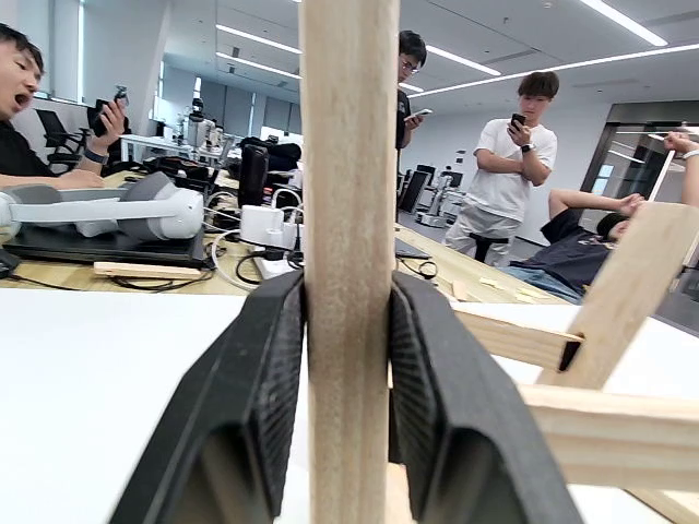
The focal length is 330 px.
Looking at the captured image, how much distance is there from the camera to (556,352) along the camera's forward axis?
0.730 ft

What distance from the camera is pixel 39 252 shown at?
18.37 inches

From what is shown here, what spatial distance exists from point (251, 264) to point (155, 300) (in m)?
0.22

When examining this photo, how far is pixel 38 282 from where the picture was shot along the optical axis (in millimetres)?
420

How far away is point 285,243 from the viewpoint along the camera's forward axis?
611 millimetres

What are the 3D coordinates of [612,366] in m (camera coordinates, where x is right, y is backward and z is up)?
(0.168, -0.210, -0.061)

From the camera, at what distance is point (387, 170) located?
0.255ft

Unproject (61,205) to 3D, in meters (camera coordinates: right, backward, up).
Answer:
(-0.415, -0.480, 0.094)

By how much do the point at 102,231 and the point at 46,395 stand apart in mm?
367

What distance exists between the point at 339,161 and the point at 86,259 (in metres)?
0.56

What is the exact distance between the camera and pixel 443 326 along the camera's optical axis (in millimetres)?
70

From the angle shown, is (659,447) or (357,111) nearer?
(357,111)

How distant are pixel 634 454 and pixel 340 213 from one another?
0.13 metres

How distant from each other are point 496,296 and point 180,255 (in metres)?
0.67

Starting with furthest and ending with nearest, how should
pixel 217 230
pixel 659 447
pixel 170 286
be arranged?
pixel 217 230 → pixel 170 286 → pixel 659 447

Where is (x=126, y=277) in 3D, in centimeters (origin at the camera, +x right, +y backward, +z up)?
(-31.9, -47.9, -1.0)

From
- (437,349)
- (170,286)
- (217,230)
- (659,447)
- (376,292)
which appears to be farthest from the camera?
(217,230)

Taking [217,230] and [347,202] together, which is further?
[217,230]

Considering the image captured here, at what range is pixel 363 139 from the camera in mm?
76

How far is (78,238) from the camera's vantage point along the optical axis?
51.7cm

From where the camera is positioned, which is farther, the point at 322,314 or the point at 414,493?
the point at 322,314

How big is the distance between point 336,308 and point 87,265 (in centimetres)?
55.8

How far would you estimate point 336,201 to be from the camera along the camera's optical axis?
3.11 inches
